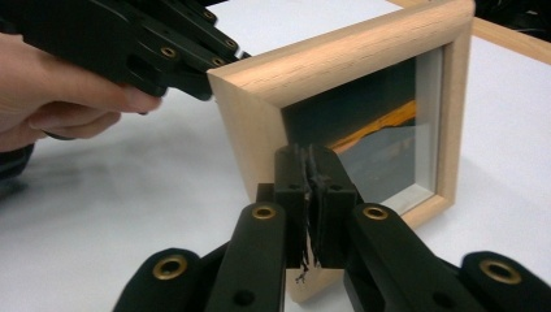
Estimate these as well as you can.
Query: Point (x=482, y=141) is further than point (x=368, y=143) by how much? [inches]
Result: It's 3.2 inches deeper.
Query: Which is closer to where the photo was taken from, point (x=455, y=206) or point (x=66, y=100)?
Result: I'd say point (x=66, y=100).
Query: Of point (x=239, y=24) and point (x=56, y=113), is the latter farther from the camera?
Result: No.
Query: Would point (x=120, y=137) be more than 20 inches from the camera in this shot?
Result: No.
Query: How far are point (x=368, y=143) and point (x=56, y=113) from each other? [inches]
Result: Approximately 6.5 inches.
